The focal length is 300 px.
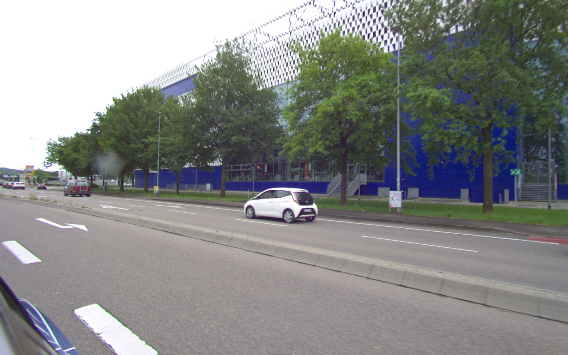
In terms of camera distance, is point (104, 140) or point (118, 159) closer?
point (104, 140)

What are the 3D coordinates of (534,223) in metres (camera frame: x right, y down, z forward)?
(10.77, 1.95, 12.48)

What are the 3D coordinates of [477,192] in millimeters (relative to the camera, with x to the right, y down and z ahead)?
(19403, 1487, 28943)

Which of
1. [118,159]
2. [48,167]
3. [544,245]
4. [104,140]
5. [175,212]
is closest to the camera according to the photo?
[544,245]

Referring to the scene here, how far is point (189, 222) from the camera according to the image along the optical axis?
11.5 m

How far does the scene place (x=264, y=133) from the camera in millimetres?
34092

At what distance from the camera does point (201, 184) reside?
61.1 meters

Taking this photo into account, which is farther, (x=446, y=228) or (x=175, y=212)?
(x=175, y=212)

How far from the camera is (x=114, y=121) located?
42.5 meters

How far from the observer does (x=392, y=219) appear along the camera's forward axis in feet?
46.3

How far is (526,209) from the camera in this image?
19.4 meters

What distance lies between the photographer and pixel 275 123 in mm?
29712

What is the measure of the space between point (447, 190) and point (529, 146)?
10625 millimetres

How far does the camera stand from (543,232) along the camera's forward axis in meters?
10.8

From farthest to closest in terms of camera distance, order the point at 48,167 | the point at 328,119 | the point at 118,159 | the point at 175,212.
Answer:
the point at 48,167 > the point at 118,159 > the point at 328,119 > the point at 175,212

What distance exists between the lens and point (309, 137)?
20772 mm

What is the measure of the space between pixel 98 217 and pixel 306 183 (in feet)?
107

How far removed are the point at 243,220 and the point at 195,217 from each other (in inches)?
88.2

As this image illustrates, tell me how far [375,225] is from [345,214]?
4.22 metres

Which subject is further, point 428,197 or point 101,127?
point 101,127

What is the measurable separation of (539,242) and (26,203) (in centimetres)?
2675

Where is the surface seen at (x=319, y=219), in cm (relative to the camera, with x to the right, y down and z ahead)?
(161, 171, 1202)

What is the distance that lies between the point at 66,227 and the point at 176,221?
11.3 ft
